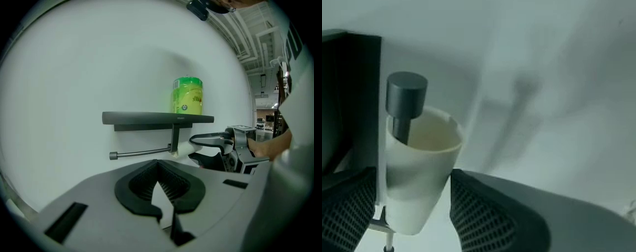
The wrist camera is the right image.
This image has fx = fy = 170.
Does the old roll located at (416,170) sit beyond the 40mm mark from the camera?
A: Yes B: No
A
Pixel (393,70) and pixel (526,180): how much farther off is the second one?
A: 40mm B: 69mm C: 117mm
C
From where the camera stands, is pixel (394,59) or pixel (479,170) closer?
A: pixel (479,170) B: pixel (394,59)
B
